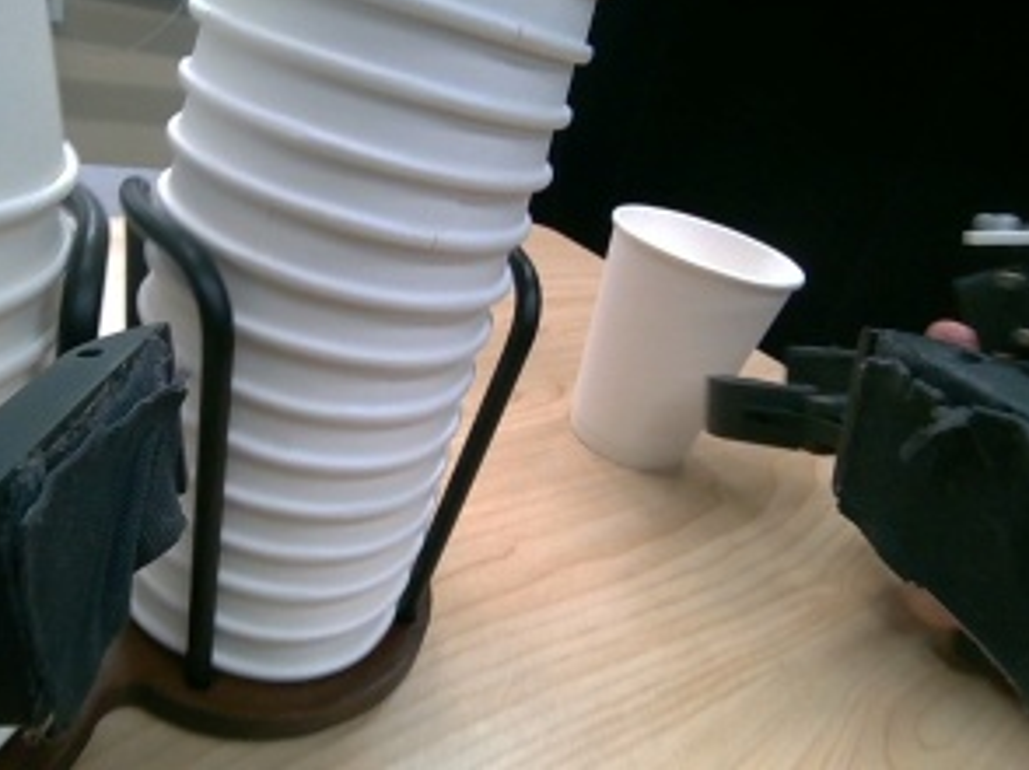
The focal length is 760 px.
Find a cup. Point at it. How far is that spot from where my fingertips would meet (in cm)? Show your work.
Where the fingertips would meet: at (501, 363), depth ≈ 11.2 cm
Cup: at (698, 285), depth ≈ 31.7 cm
Forward = object depth - fingertip depth = 31.7 - 11.2 = 20.5 cm
Right of the fingertips ≈ 10.0 cm
Down from the fingertips ≈ -2.9 cm
Distance = √(forward² + right² + down²) = √(20.5² + 10.0² + (-2.9)²) = 23.0 cm
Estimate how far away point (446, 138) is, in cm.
14.4
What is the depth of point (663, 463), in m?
0.372
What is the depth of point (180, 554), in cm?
18.9
